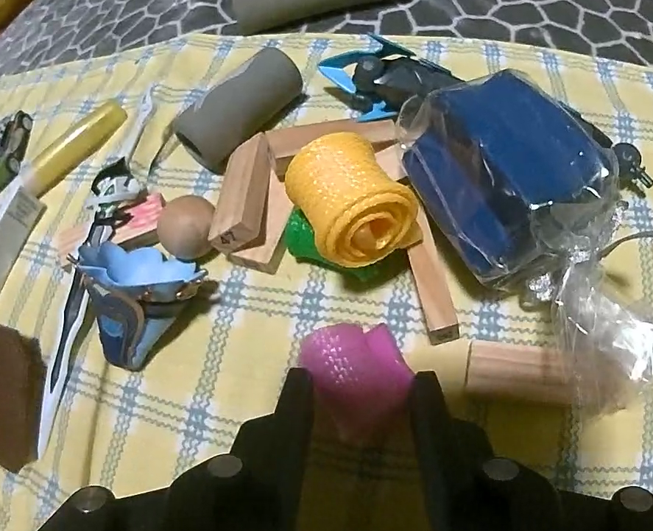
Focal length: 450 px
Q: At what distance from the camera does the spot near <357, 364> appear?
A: 122 mm
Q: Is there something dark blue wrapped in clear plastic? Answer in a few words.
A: Yes, on the right
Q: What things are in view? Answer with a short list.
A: Wooden blocks, yellow roll, pink object, grey cylinder, brown ball, blue wrapped item, toy parts, cloth
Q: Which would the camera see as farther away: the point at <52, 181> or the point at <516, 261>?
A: the point at <52, 181>
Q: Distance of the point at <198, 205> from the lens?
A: 157 mm
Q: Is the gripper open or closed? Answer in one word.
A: Open
